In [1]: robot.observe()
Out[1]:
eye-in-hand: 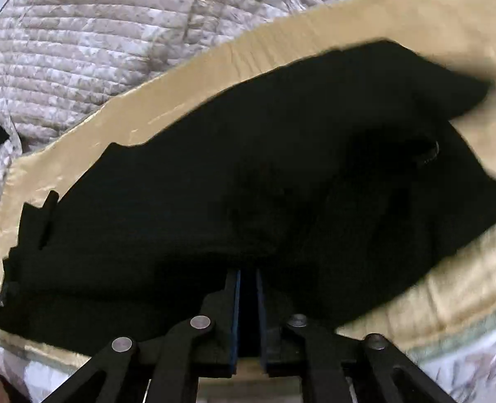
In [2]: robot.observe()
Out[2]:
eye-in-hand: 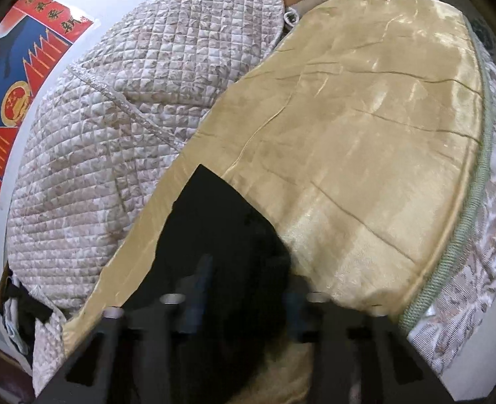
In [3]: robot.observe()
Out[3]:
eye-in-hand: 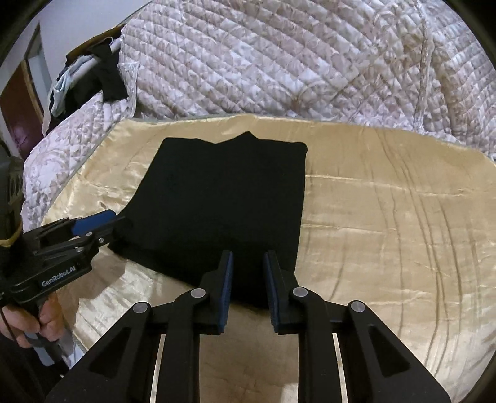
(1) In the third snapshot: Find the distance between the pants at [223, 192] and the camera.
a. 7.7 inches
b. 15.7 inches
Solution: a
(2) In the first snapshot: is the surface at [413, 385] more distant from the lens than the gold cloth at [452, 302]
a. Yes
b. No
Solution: b
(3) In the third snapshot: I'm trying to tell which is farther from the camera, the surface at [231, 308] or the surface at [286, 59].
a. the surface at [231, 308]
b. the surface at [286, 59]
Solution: b
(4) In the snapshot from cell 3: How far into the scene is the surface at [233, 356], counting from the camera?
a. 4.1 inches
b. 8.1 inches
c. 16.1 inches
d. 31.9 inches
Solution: a
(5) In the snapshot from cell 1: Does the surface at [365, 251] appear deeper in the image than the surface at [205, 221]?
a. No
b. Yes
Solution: a
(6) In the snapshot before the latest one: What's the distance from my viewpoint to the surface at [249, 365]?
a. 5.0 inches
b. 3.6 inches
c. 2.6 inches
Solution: b
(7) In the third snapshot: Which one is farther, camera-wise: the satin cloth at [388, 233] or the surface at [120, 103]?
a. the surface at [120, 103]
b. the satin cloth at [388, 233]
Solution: a
